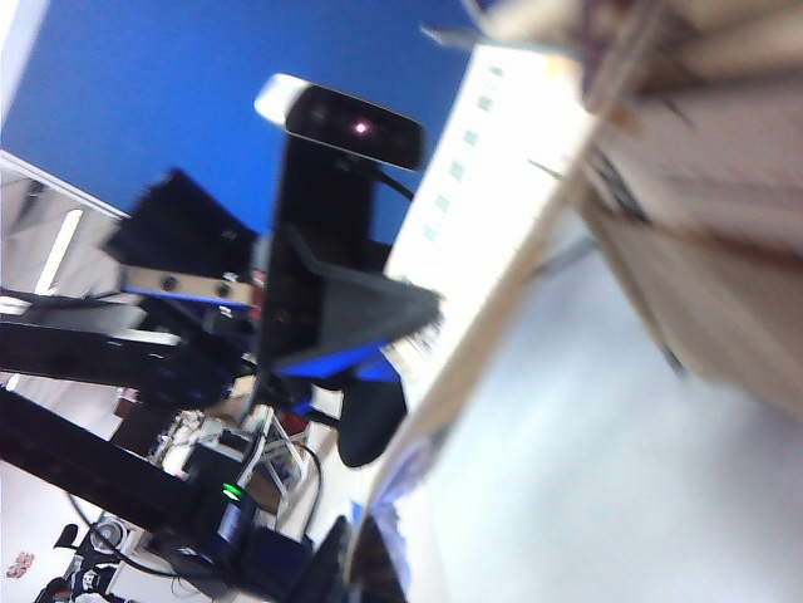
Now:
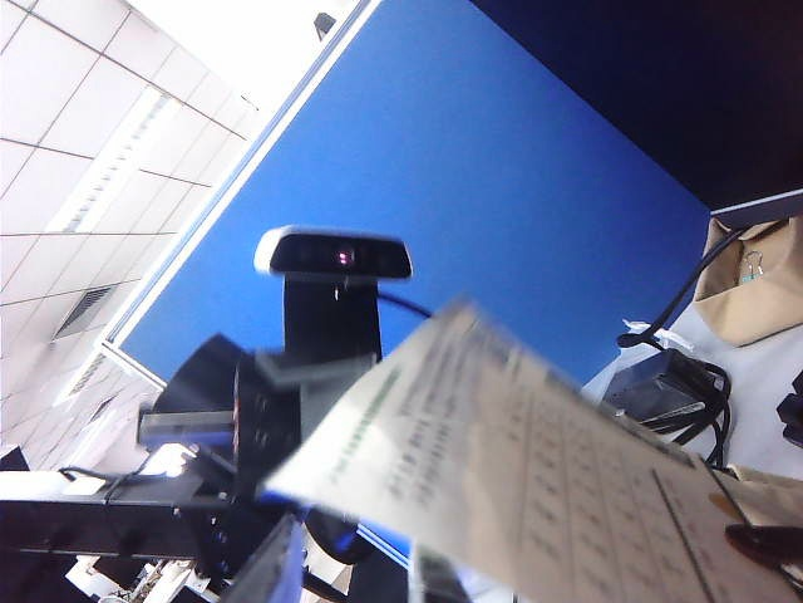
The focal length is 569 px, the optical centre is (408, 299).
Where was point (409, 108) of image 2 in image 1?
out of view
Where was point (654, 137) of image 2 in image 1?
out of view
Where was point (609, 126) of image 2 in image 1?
out of view
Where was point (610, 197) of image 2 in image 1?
out of view
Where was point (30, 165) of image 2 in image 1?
out of view
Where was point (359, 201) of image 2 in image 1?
out of view
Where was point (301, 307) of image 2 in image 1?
moved
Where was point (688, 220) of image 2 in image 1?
out of view
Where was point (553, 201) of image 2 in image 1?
out of view
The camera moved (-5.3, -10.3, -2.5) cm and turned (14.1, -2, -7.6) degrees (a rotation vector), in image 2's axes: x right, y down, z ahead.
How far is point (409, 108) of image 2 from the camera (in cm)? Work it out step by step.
Same point in image 1: out of view, so can't triangulate
Estimated depth ≈ 56.6 cm
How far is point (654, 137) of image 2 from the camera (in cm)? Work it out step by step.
Same point in image 1: out of view, so can't triangulate
Estimated depth ≈ 32.0 cm
